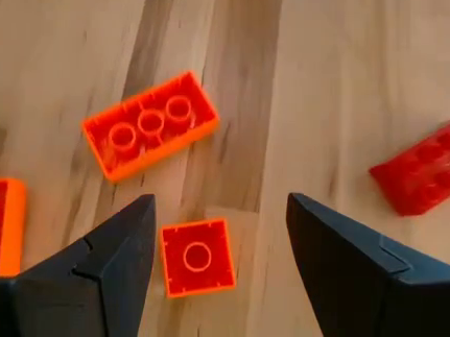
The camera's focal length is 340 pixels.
Hey, is the red block seen at (439, 166) within 30 cm of your fingertips right now?
Answer:
yes
